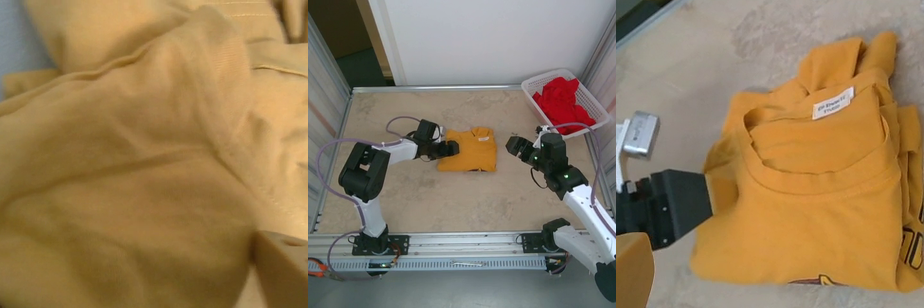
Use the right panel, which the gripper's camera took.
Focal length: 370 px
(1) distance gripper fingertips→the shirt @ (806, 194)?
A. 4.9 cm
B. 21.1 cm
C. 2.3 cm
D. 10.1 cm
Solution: B
